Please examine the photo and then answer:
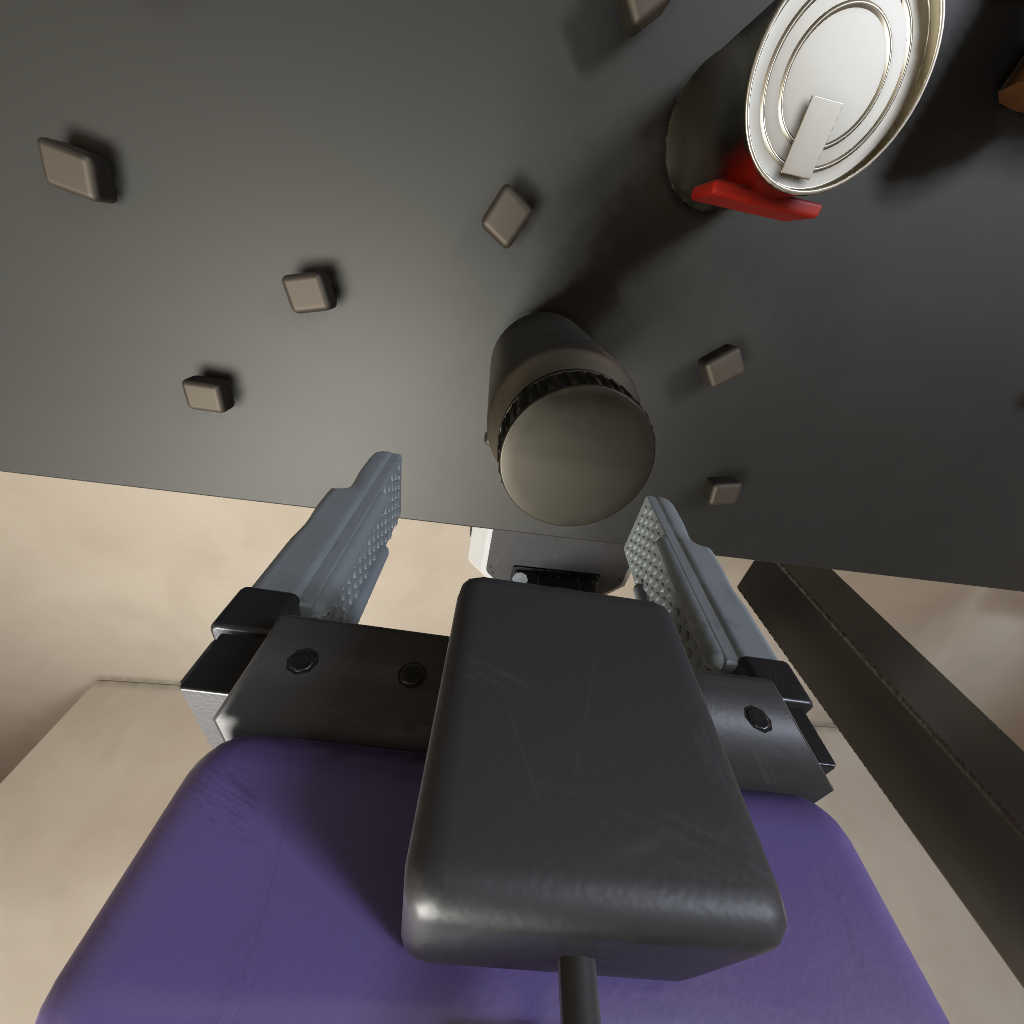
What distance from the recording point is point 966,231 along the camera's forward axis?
0.26m

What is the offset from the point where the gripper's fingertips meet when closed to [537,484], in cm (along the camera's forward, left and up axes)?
(0.7, -0.7, 0.9)

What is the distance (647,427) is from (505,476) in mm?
59

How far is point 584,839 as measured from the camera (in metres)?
0.03

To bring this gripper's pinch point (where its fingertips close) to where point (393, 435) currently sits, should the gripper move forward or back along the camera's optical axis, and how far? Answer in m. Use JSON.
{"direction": "forward", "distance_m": 0.163}

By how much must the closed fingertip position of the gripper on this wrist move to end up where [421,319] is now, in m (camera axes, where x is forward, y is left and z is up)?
(0.117, 0.067, 0.132)

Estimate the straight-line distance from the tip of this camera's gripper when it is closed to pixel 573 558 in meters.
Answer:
0.94

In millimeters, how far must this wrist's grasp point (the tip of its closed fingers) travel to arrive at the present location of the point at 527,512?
16

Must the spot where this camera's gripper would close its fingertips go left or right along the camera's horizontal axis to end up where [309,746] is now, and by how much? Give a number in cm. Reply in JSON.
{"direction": "left", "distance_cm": 3.2}

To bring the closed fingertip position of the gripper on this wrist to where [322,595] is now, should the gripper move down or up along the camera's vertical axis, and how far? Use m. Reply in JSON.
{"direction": "down", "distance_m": 0.022}

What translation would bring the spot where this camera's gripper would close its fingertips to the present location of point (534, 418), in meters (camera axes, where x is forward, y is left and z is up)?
(-0.009, -0.005, 0.033)

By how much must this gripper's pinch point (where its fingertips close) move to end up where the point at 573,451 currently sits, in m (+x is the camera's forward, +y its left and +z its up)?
(-0.001, -0.021, 0.021)

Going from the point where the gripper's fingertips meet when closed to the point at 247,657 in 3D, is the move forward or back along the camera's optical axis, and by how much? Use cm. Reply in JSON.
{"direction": "back", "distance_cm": 8.5}

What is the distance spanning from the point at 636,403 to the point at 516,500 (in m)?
0.06

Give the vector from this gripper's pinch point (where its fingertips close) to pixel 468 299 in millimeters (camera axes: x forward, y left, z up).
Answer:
(111, 33, 143)

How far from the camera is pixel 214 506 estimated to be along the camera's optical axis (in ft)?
4.05

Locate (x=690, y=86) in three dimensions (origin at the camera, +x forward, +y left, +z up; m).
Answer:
(0.207, -0.094, 0.224)

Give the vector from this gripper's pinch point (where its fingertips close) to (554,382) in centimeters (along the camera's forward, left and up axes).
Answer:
(-0.7, -1.3, 4.7)

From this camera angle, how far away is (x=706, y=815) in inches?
1.40

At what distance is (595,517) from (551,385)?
0.06 meters
